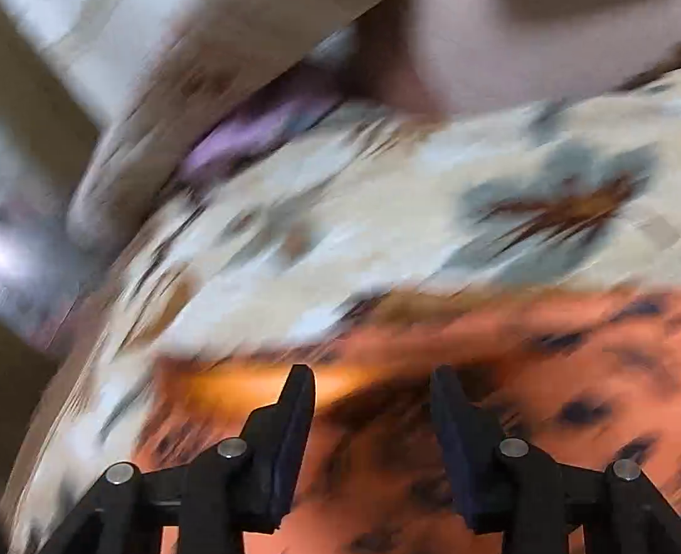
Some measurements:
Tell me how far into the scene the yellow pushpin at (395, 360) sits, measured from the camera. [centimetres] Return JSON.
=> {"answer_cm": null}
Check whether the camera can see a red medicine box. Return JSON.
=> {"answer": false}
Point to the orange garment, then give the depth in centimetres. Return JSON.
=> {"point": [550, 426], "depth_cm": 13.1}
